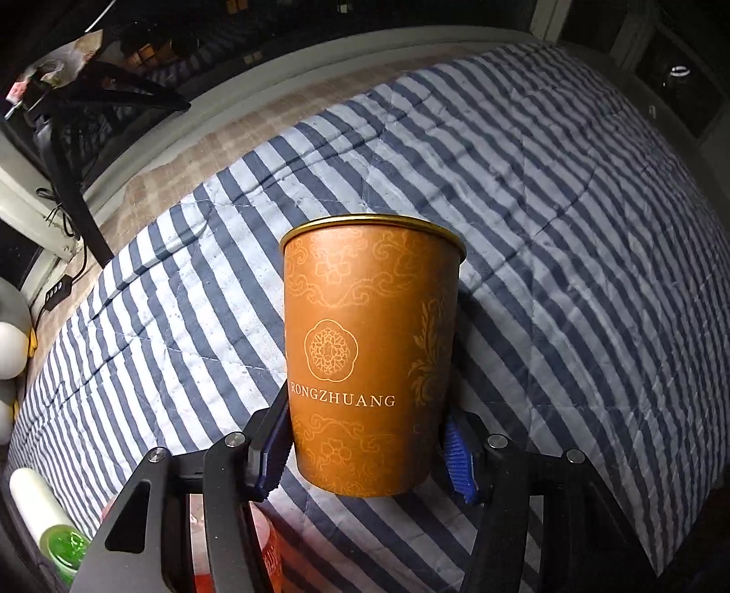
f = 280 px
Out of the point at x=394, y=290 and the point at x=346, y=169, the one further from the camera is the point at x=346, y=169.
The distance from the point at x=149, y=210 to the point at x=167, y=215 is 44 millimetres.
Going straight from the point at x=394, y=290 to the point at x=418, y=378 covers 27 millimetres.
